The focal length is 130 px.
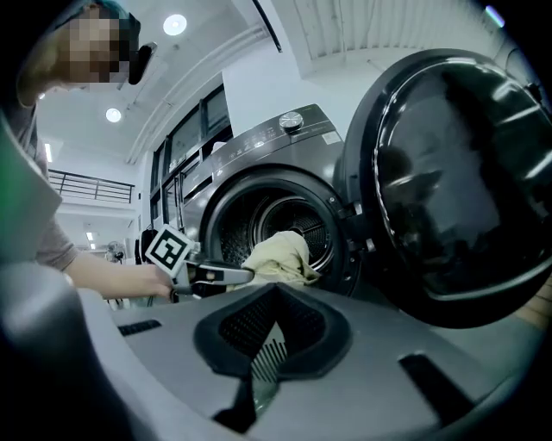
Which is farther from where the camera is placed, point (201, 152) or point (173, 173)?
point (173, 173)

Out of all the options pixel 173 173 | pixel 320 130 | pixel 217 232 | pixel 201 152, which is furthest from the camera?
pixel 173 173

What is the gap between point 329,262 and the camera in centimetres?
67.1

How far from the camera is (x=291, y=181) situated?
12.19 inches

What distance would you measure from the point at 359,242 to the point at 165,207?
3690 millimetres

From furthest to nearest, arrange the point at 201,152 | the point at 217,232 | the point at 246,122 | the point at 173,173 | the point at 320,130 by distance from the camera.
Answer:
the point at 173,173 > the point at 201,152 > the point at 246,122 > the point at 217,232 > the point at 320,130

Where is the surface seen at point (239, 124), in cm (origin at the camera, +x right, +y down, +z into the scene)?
(-48.6, -127.7, 145.2)

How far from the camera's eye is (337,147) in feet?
0.879

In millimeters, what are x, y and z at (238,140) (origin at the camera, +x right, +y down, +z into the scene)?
(-114, -244, 350)

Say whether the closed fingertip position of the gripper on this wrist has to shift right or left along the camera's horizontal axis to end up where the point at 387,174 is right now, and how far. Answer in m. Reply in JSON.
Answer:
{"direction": "right", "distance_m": 0.159}

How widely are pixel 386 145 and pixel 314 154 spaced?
16.9 cm

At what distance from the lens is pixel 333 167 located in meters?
0.269

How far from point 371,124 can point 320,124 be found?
0.555 feet

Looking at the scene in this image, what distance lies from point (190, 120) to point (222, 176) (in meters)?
4.017

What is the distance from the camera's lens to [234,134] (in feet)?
4.819

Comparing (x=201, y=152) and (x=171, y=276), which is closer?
(x=171, y=276)

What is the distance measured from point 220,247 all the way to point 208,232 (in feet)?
0.217

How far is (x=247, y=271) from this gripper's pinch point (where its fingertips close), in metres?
0.142

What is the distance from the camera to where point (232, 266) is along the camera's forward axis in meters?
0.236

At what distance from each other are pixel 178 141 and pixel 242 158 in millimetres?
3941

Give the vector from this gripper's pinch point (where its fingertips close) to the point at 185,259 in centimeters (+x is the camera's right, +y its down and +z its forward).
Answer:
(-13.9, 1.0, 7.4)

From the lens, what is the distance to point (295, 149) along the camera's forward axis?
0.967 feet

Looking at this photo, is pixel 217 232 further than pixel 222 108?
No

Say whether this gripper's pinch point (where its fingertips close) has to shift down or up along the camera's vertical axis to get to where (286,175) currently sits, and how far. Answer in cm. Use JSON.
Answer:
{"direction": "up", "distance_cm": 16.6}

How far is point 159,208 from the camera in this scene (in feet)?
9.374

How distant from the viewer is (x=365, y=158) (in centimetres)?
17.0

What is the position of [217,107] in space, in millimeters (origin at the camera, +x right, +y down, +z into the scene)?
(-1326, -2590, 2243)
